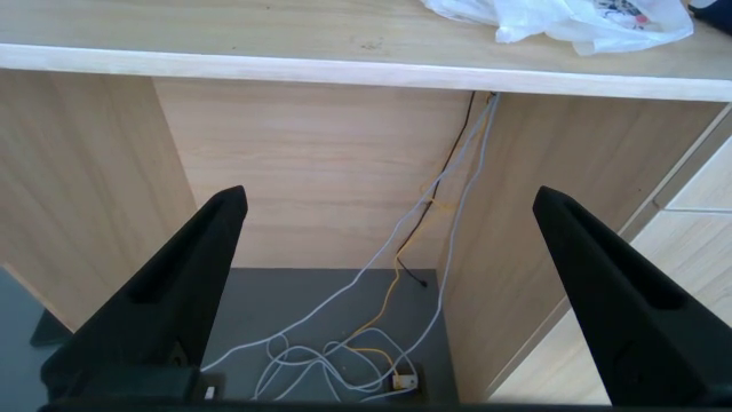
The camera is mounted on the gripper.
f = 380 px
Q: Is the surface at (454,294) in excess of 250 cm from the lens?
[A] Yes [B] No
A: [B]
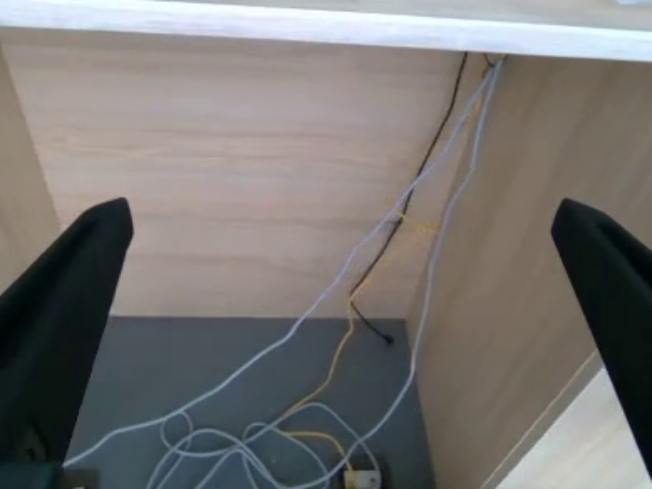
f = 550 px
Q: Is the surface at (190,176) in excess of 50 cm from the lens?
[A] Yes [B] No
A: [A]
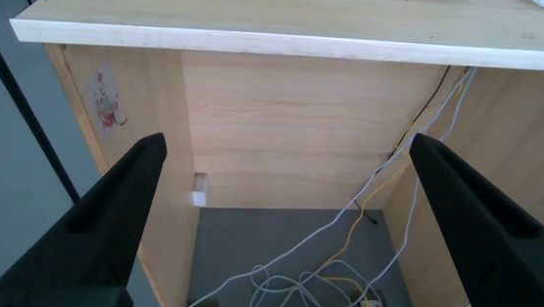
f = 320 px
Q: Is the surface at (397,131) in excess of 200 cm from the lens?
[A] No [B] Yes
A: [A]
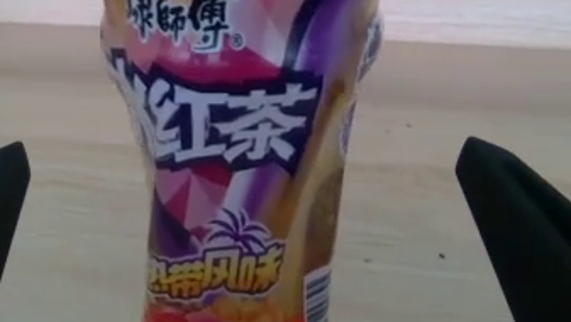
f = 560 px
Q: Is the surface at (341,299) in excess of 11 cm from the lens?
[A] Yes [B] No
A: [A]
